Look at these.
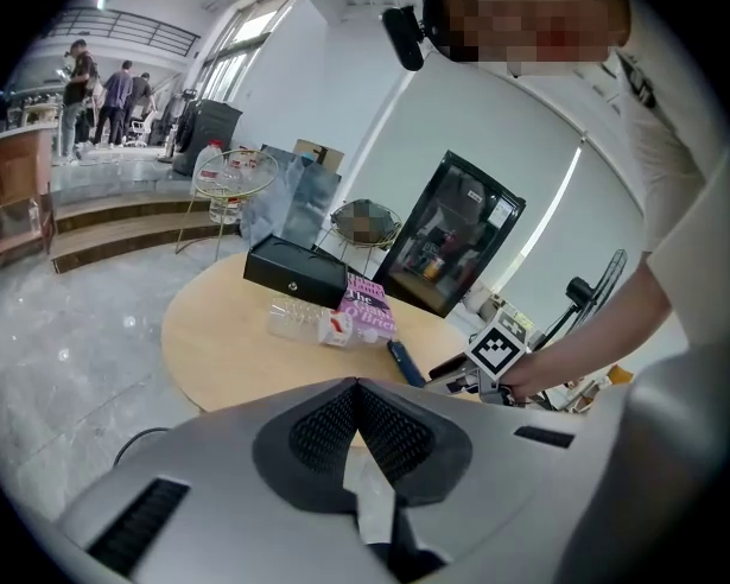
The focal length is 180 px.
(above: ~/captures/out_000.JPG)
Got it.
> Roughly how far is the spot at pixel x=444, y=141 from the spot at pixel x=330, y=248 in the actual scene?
The estimated distance from the spot at pixel x=330, y=248 to the spot at pixel x=444, y=141 is 1.49 metres.
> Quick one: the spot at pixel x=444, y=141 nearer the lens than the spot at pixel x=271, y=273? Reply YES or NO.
NO.
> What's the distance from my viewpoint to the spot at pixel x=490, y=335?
The distance between the lens and the spot at pixel x=490, y=335 is 0.23 metres.
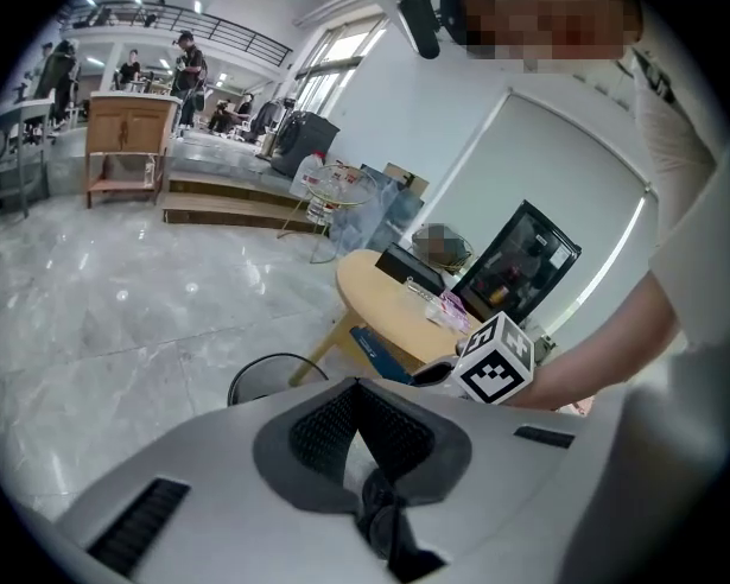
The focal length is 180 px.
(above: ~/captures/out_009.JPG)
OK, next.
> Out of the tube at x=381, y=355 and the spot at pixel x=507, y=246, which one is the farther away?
Of the tube at x=381, y=355 and the spot at pixel x=507, y=246, the camera is farther from the spot at pixel x=507, y=246.
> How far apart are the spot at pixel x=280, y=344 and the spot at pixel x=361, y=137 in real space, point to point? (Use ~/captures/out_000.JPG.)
The distance separating the spot at pixel x=280, y=344 and the spot at pixel x=361, y=137 is roughly 1.78 metres.
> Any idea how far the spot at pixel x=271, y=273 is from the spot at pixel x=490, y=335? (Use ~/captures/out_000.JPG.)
Between the spot at pixel x=271, y=273 and the spot at pixel x=490, y=335, the distance is 0.45 metres.
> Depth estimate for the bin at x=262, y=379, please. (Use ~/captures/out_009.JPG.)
From the lens, the bin at x=262, y=379 is about 0.56 metres away.
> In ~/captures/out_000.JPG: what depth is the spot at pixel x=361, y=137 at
Looking through the camera, the spot at pixel x=361, y=137 is about 1.30 metres away.
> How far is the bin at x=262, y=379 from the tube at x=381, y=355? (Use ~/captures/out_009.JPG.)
The tube at x=381, y=355 lies at a distance from the bin at x=262, y=379 of about 0.52 metres.
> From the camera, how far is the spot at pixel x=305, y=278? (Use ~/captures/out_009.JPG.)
The spot at pixel x=305, y=278 is at a depth of 1.14 metres.
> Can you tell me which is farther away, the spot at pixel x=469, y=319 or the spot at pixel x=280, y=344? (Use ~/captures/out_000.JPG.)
Comparing the spot at pixel x=280, y=344 and the spot at pixel x=469, y=319, the more distant object is the spot at pixel x=469, y=319.
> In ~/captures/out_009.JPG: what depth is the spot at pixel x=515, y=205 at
Relative to the camera, the spot at pixel x=515, y=205 sits at a depth of 1.34 metres.
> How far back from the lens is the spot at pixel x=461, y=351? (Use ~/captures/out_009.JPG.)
Measured from the camera, the spot at pixel x=461, y=351 is 0.23 metres away.
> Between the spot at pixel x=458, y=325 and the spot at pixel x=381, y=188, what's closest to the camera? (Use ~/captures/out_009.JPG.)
Checking the spot at pixel x=458, y=325 against the spot at pixel x=381, y=188, the one with less depth is the spot at pixel x=458, y=325.
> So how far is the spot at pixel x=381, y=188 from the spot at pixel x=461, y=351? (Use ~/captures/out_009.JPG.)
distance from the spot at pixel x=381, y=188 to the spot at pixel x=461, y=351 is roughly 1.50 metres
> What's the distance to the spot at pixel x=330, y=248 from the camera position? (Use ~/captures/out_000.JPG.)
From where the picture was taken, the spot at pixel x=330, y=248 is about 1.76 metres away.
